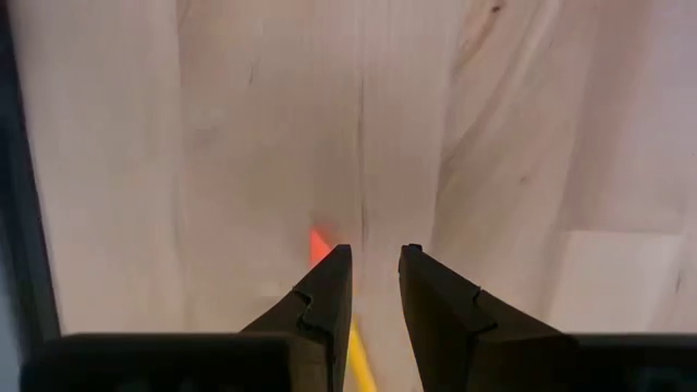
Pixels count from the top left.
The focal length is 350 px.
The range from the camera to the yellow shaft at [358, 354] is 144 mm.
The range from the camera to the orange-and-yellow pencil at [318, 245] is 134 mm.
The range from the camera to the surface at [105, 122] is 124 mm.
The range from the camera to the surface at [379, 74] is 119 mm.
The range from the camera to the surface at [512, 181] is 127 mm.
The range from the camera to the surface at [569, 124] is 122 mm.
